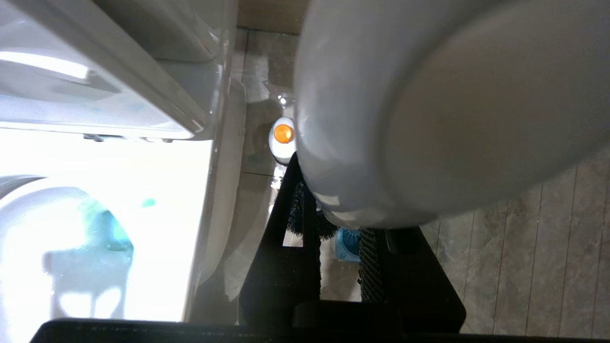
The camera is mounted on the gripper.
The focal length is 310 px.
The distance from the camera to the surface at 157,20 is 0.242 metres.
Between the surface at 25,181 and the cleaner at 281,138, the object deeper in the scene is the cleaner at 281,138.
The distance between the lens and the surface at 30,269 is 0.479 metres.
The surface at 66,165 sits 0.365 metres from the camera.
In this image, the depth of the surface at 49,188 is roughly 0.402 metres.
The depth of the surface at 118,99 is 0.231 metres.
